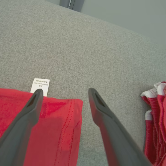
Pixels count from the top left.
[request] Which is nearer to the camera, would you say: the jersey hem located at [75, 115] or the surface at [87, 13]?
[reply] The jersey hem located at [75, 115].
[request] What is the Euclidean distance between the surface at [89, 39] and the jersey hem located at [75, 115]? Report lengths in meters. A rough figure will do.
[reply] 0.17 meters.
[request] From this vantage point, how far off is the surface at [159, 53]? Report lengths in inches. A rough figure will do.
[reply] 12 inches.
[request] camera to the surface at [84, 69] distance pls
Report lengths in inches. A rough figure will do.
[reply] 9 inches.
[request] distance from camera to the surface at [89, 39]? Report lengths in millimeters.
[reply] 249 millimeters.
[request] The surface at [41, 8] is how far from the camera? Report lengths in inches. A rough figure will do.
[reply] 10 inches.
